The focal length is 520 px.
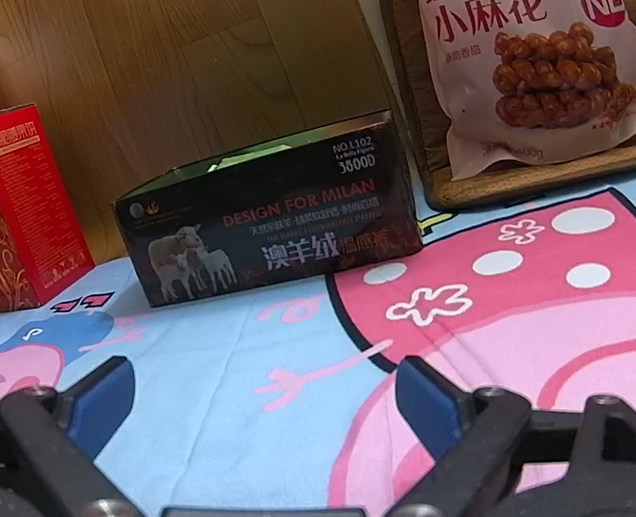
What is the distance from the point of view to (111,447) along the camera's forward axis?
22.0 cm

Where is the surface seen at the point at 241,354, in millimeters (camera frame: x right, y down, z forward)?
(-40, 51, 273)

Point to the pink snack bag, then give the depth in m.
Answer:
(531, 30), 0.364 m

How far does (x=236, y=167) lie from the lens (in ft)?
1.068

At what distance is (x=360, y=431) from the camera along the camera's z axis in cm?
19.1

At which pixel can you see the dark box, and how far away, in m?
(275, 219), 0.335 m

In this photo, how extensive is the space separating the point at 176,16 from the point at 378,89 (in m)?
0.213

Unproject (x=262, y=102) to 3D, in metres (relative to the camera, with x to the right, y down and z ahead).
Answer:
(-0.054, -0.156, 0.505)

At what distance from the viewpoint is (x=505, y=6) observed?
1.208 ft

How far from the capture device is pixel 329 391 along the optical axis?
0.726 feet

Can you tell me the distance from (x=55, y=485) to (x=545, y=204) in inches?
13.41

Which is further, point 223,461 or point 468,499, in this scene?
point 223,461

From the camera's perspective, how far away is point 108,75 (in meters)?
0.498

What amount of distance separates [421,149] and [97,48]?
1.156 ft

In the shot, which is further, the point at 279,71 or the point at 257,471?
the point at 279,71

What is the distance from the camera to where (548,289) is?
0.780 ft

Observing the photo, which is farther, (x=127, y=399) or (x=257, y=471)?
(x=257, y=471)

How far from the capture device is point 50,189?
498 millimetres

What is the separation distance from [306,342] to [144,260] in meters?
0.159
